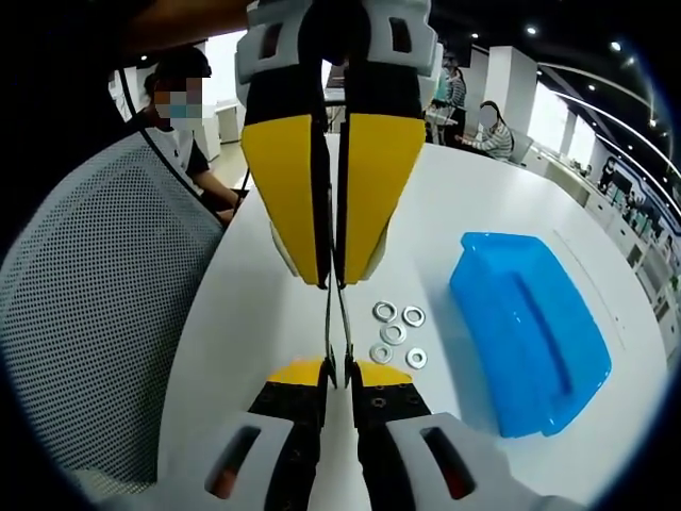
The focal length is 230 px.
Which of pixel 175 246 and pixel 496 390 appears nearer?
pixel 496 390

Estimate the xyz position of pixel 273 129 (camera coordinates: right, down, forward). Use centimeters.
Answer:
(-1.8, -3.4, 5.0)

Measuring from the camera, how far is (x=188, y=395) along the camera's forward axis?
108 mm

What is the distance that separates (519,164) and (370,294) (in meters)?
2.52

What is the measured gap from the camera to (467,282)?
16.1 centimetres

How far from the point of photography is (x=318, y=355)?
0.471 ft

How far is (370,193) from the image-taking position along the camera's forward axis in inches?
2.11

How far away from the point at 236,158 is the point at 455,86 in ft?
9.05

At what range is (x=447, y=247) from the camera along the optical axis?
0.770 ft

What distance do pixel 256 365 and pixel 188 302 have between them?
110mm

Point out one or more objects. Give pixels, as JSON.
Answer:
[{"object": "tweezers", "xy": [345, 323]}]

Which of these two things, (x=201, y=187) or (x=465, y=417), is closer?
(x=465, y=417)

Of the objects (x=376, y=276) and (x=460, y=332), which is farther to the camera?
(x=376, y=276)

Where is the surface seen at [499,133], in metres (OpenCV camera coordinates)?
(1.457, -1.174, 1.445)

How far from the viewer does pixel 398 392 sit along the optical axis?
73 millimetres

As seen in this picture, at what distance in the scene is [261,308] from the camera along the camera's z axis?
0.17 meters

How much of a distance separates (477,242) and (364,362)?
0.14 m

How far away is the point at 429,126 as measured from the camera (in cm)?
178.0
